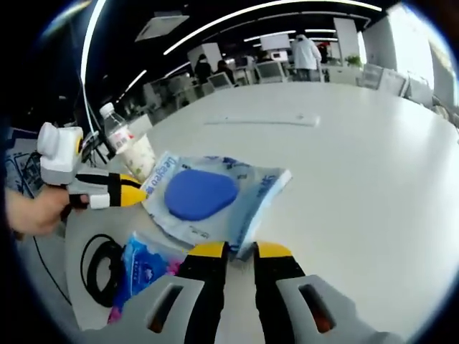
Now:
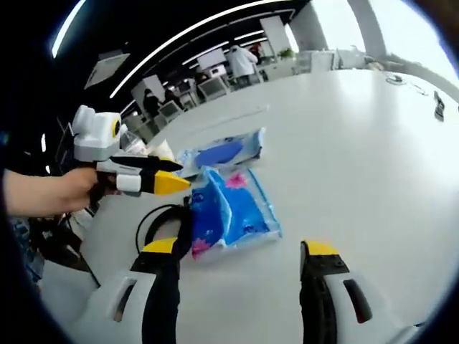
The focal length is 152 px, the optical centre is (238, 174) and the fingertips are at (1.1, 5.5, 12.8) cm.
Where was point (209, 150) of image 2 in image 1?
[193, 173]
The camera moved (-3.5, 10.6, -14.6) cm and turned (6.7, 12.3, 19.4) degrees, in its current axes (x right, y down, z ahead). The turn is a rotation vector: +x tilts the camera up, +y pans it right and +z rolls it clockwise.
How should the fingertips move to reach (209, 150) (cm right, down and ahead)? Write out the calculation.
In image 1: (193, 173)
Lens distortion: small
With the camera's turn undone = (193, 173) rotated by (-6.7, -12.3, -19.4) degrees = (160, 214)
Parallax in y = 214 - 150 = 64 px
Pixels from centre = 214 - 174 = 40 px
Depth = (focal length * move down - pixels from centre * move ahead) / parallax = (152 * 10.6 - 40 * (-14.6)) / 64 = (1611.2 - (-584)) / 64 = 2195.2 / 64 = 34.3 cm
Right of the camera ~ -6.5 cm
Down from the camera ~ -5.6 cm
Offset = (right, down, depth) - fingertips = (-6.5, -5.6, 34.3) - (1.1, 5.5, 12.8) = (-7.6, -11.1, 21.5) cm
Is that point where the fingertips would close? no
